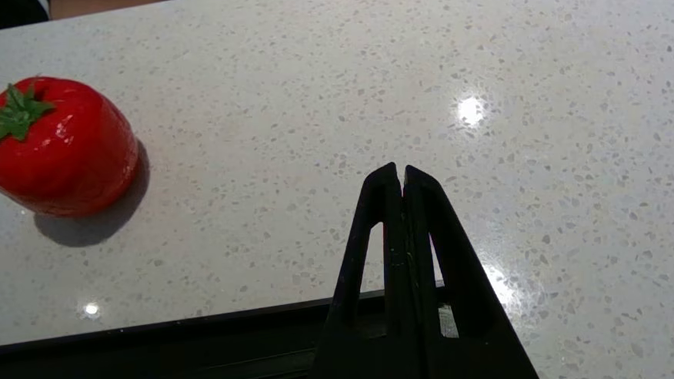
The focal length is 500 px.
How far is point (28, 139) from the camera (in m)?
0.247
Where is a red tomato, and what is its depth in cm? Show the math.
Pixel: (56, 145)
Edges: (20, 203), (95, 90)
Size in the image = sqrt((95 - 20)**2 + (203 - 90)**2) = 136 px
True size ~ 7.1 cm
Distance from the camera = focal length * true size / size in the image = 500 * 7.1 / 136 = 26.1 cm
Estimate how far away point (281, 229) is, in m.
0.270
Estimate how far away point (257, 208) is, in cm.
27.8
